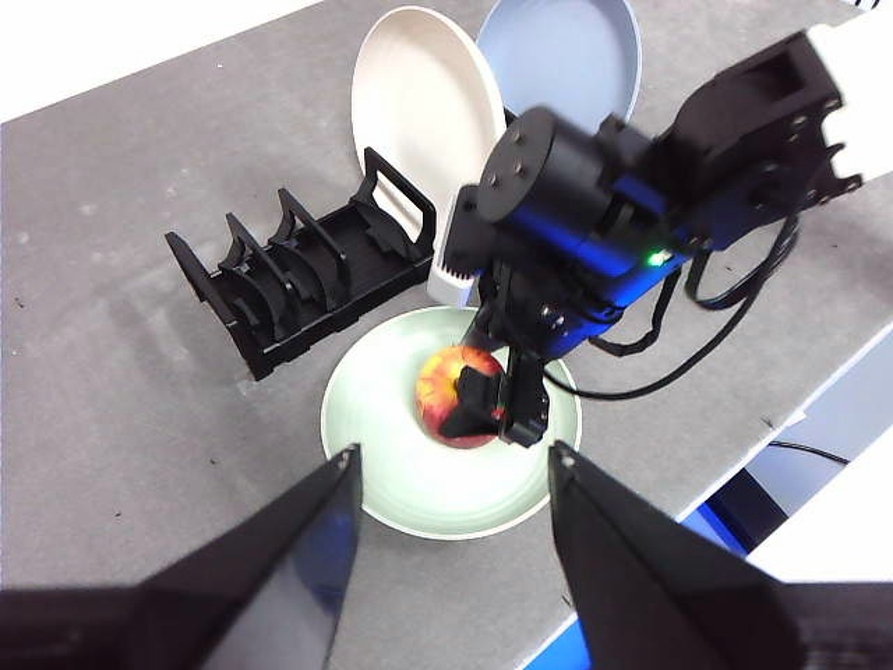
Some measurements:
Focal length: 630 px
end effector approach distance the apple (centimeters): 30
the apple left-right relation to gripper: left
